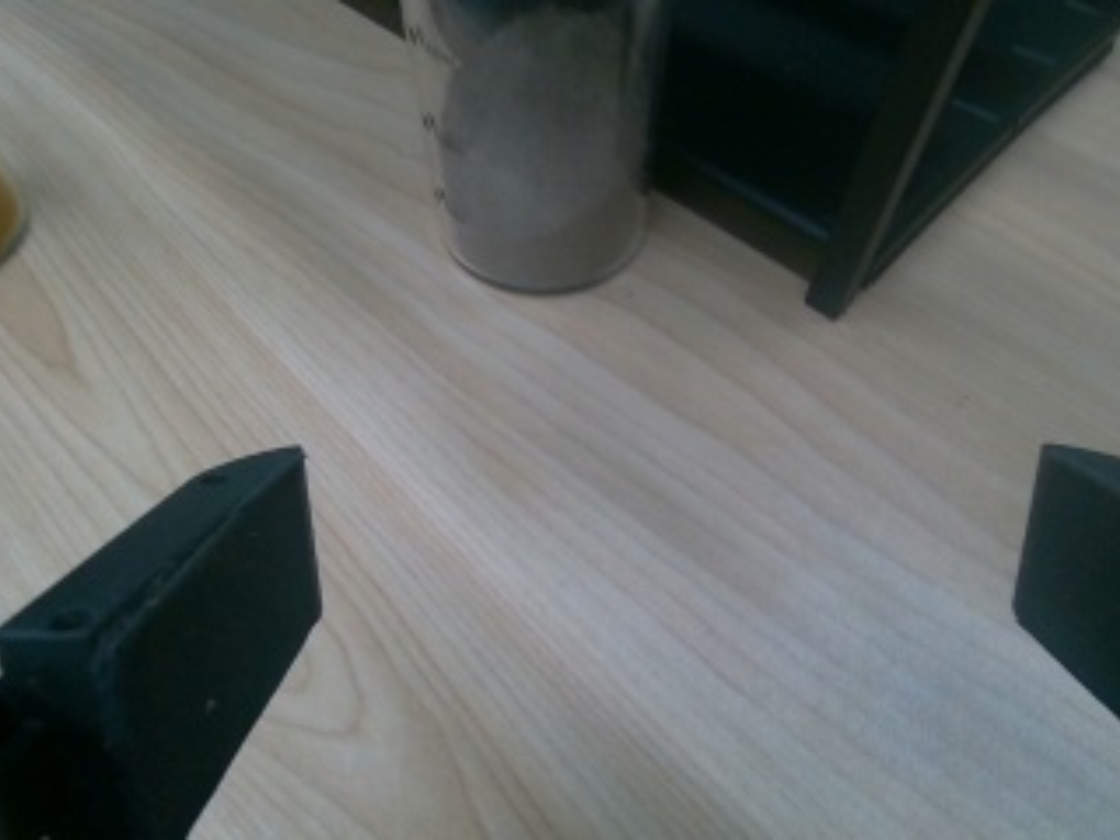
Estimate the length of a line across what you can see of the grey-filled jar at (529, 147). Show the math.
Actual size ~ 4.9 cm
Opposite edges: (432, 147), (649, 147)
Apparent size = 649 - 432 = 217 px
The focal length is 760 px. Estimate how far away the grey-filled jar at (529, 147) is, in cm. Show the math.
Depth = focal length * actual size / apparent size = 760 * 4.9 / 217 = 17.2 cm
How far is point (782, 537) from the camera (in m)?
0.158
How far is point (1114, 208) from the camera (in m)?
0.226
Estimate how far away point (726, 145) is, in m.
0.206
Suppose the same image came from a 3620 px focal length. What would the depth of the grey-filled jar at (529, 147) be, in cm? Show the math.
Depth = focal length * actual size / apparent size = 3620 * 4.9 / 217 = 81.7 cm
